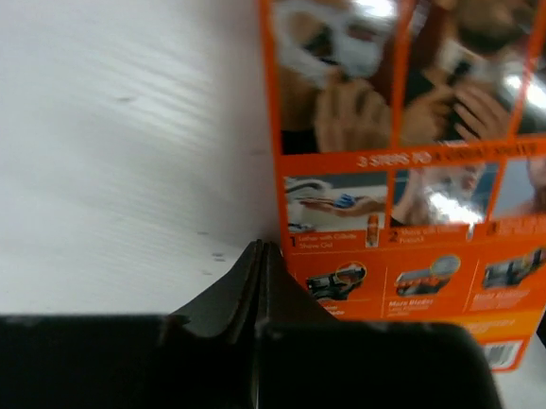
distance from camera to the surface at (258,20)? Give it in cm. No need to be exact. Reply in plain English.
That's 11 centimeters.
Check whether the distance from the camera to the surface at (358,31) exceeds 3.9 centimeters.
Yes.
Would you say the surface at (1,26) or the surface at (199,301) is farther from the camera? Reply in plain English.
The surface at (1,26), I'd say.
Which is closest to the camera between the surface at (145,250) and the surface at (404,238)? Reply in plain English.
the surface at (404,238)
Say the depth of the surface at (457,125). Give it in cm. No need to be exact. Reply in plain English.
It's 10 centimeters away.
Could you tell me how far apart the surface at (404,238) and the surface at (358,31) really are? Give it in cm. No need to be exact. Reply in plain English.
Best guess: 7 centimeters.
